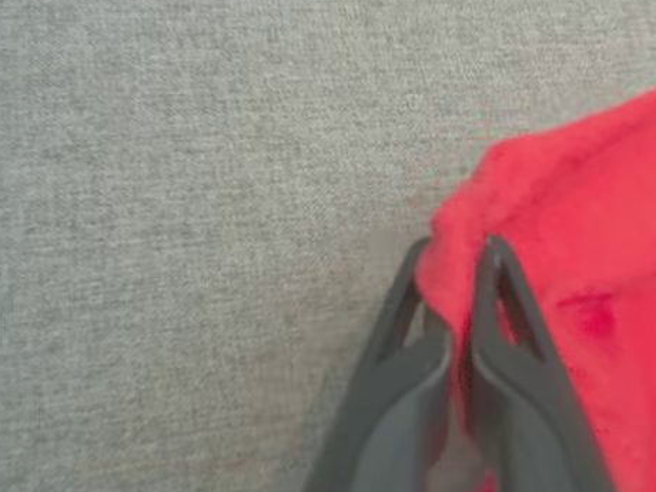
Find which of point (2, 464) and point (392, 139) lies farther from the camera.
Point (392, 139)
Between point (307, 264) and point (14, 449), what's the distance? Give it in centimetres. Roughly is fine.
About 6 cm
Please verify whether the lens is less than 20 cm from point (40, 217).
Yes
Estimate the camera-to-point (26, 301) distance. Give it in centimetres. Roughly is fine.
About 13 cm
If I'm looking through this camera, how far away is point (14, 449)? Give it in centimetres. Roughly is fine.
About 13 cm
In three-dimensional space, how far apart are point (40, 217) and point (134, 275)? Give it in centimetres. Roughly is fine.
About 2 cm
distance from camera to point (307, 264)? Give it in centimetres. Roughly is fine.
About 14 cm
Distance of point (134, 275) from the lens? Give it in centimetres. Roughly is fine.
About 14 cm
